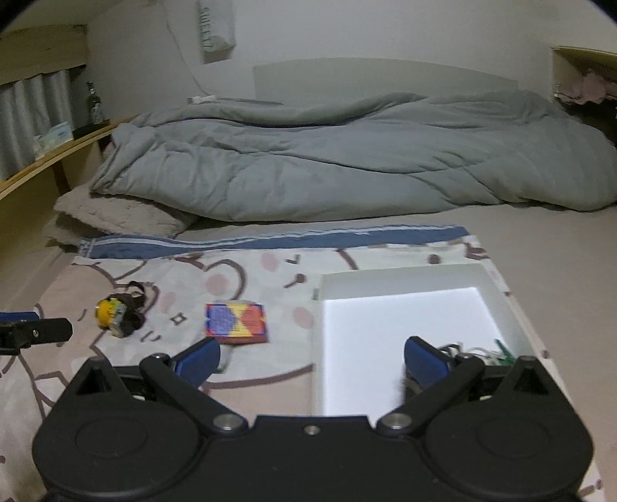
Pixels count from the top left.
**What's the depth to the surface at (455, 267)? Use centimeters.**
Depth: 42.3cm.

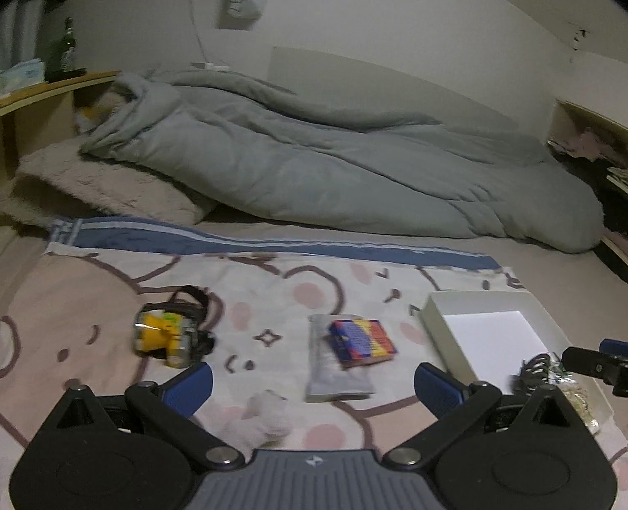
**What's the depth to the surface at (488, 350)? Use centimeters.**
Depth: 43.6cm.

